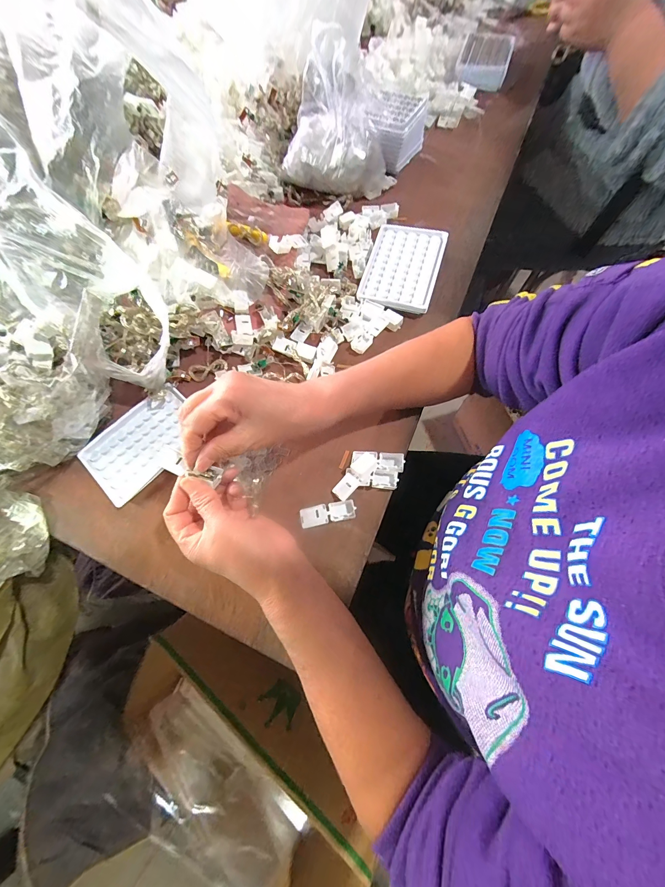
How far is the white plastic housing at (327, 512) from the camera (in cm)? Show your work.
Opposite edges: (299, 520), (355, 508)
Actual size ≈ 5.8 cm
Apparent size = √((355 − 299)² + (520 − 508)²) = 57 px
Focal length ≈ 320 px
Distance = focal length × actual size ÷ apparent size = 320 × 5.8 ÷ 57 = 32.6 cm
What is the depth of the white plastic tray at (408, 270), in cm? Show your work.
Opposite edges: (417, 227), (393, 310)
Actual size ≈ 11.8 cm
Apparent size = √((417 − 393)² + (310 − 227)²) = 86 px
Distance = focal length × actual size ÷ apparent size = 320 × 11.8 ÷ 86 = 43.9 cm
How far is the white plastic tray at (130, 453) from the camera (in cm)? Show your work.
Opposite edges: (88, 472), (184, 399)
Actual size ≈ 14.2 cm
Apparent size = √((184 − 88)² + (472 − 399)²) = 121 px
Distance = focal length × actual size ÷ apparent size = 320 × 14.2 ÷ 121 = 37.6 cm
